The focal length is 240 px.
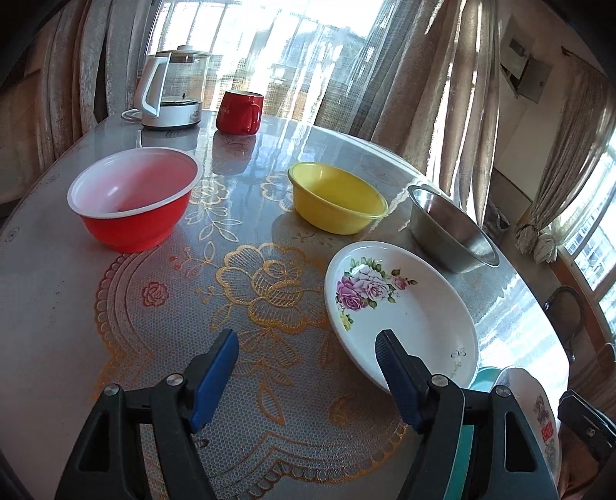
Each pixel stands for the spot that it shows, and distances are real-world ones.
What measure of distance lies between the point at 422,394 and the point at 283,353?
9.3cm

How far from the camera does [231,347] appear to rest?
4.02 inches

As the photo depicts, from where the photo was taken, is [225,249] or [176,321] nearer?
[176,321]

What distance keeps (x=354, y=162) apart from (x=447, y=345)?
426 mm

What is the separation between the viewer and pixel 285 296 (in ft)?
0.568

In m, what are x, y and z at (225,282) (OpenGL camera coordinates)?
(-0.058, -0.010, -0.164)

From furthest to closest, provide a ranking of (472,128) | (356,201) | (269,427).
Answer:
(472,128) → (356,201) → (269,427)

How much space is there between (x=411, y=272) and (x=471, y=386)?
0.415ft

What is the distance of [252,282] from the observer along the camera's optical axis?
17.1cm

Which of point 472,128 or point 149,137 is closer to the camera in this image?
point 149,137

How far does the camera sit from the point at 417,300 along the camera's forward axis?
0.210 metres

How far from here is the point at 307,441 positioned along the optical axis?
0.345 feet

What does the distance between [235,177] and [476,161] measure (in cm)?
143.3

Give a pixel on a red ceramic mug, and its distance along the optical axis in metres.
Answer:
(239, 112), 0.347 metres

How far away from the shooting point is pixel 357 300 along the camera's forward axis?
0.183m

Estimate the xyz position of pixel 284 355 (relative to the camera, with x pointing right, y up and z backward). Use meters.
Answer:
(-0.013, -0.054, -0.140)

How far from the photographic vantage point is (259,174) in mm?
296

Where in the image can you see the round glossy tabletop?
(57, 300)

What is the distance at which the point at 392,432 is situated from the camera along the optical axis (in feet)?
0.391
